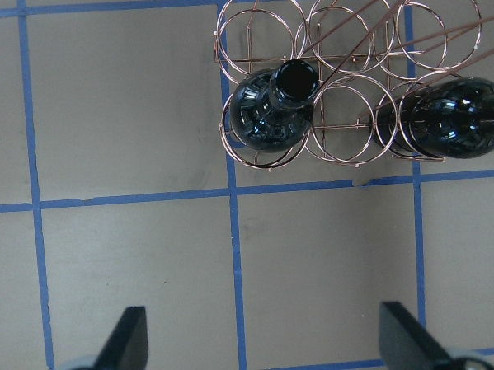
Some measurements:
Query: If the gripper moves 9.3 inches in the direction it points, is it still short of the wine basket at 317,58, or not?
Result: Yes
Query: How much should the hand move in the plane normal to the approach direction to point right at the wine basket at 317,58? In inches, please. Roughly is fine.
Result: Right: 3 inches and up: 6 inches
